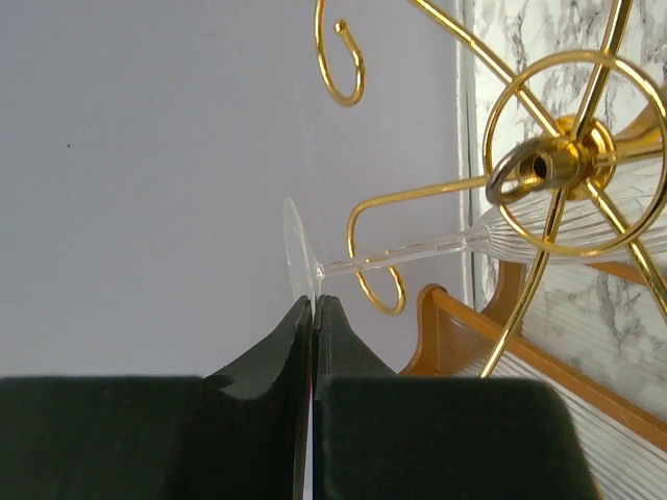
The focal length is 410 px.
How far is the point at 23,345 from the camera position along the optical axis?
440 millimetres

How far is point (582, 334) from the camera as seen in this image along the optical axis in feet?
1.643

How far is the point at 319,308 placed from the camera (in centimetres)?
13.0

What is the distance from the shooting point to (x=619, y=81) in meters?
0.387

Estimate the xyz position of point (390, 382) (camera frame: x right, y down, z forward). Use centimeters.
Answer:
(0.4, 1.1, 3.4)

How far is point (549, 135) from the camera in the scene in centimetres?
11.3

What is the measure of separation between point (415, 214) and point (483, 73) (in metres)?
0.209

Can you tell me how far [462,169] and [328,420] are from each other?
2.081 feet

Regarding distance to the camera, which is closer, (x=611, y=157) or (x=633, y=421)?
(x=611, y=157)

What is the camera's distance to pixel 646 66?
36.4 centimetres

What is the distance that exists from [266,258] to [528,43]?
0.404 m

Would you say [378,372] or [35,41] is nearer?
[378,372]

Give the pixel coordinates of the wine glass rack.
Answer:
[563, 156]

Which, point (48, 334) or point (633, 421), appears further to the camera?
point (48, 334)

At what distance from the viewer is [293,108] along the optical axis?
1.642 feet

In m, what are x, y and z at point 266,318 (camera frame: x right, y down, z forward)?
(-0.097, 0.085, 0.555)

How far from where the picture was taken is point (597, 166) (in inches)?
4.48

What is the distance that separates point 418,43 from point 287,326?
1.790ft
